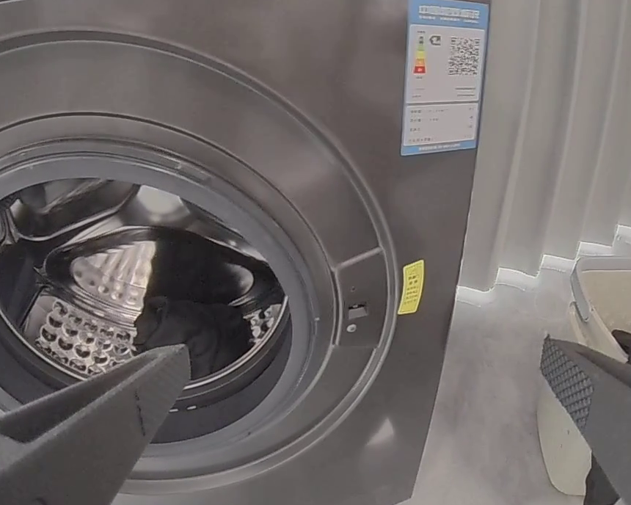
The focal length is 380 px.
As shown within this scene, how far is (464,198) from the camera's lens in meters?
0.29

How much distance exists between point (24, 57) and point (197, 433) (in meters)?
0.36

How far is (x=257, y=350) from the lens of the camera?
0.42 metres

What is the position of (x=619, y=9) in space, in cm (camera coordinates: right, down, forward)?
(80.2, -59.5, 67.0)

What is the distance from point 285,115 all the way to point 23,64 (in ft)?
0.54

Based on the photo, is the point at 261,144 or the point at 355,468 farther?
the point at 355,468

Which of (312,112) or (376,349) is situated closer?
(312,112)

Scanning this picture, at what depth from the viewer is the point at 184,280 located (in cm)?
62.7

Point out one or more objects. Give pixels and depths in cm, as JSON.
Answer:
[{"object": "dark garment", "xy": [190, 324], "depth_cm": 56.8}, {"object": "washing machine", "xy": [139, 79], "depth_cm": 19.7}]

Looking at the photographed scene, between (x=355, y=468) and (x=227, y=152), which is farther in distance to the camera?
(x=355, y=468)

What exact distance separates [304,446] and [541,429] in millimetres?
492

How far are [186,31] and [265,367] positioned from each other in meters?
0.33

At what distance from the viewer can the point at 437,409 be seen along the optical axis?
74.1 centimetres

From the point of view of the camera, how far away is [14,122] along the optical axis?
7.67 inches

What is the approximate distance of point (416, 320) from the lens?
0.35m

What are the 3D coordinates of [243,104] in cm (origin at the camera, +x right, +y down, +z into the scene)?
(-4.5, -8.7, 21.7)

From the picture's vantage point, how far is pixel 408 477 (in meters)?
0.53

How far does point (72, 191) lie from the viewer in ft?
1.64
